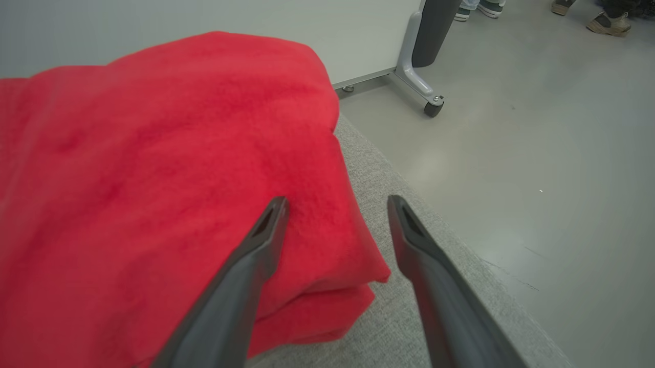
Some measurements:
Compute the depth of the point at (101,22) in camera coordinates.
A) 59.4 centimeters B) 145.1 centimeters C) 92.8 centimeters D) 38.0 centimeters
D
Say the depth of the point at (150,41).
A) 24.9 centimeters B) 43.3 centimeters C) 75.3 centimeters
B
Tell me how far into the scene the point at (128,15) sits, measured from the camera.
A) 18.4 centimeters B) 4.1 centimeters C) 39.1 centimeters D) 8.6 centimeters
C
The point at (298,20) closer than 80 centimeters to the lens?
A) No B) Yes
B
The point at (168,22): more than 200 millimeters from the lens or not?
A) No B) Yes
B
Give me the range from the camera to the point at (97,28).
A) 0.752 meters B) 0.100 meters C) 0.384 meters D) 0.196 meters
C
